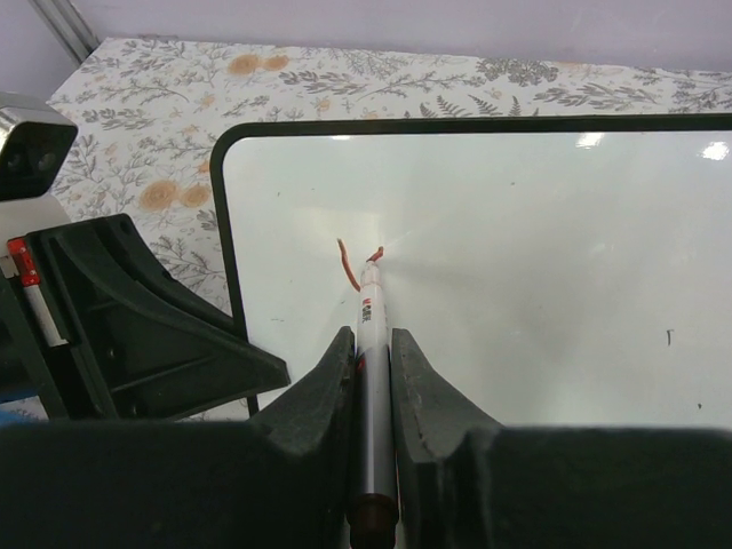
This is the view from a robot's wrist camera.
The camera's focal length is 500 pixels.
- Does the marker seen at [370, 315] fall at a range of less than 8cm from the camera?
1: No
2: Yes
- 1
- Does pixel [240, 117] fall at a range of less than 100cm from the camera?
1: No
2: Yes
- 2
- Does pixel [583, 215] fall at a range of less than 30cm from the camera?
1: Yes
2: No
- 1
